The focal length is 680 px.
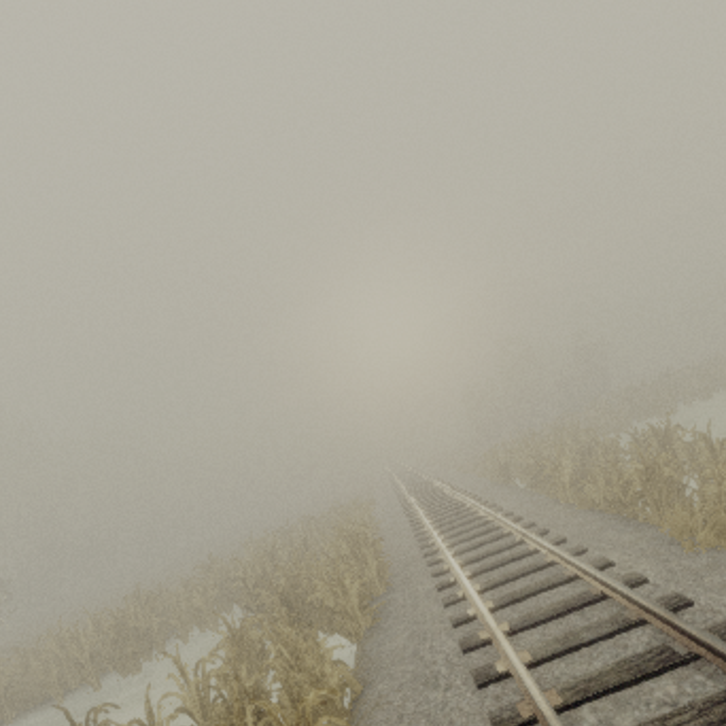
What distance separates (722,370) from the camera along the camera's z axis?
102ft

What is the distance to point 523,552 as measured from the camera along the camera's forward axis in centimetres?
1179

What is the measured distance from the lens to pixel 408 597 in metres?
12.6

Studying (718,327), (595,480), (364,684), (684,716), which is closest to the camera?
(684,716)

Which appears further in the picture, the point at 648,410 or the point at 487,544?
the point at 648,410

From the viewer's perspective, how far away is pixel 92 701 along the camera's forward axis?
56.4ft

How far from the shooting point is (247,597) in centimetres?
1746

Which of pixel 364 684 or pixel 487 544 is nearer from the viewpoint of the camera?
pixel 364 684

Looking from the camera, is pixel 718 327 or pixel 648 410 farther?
pixel 718 327

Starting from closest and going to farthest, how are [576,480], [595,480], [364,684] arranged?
[364,684] < [595,480] < [576,480]

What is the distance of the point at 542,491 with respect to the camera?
65.9ft

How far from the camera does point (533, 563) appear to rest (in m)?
10.8

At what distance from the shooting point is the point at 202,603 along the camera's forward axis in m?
20.2

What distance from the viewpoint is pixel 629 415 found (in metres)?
32.1

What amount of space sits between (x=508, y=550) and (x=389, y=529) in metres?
11.6

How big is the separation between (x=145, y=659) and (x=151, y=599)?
7.18ft
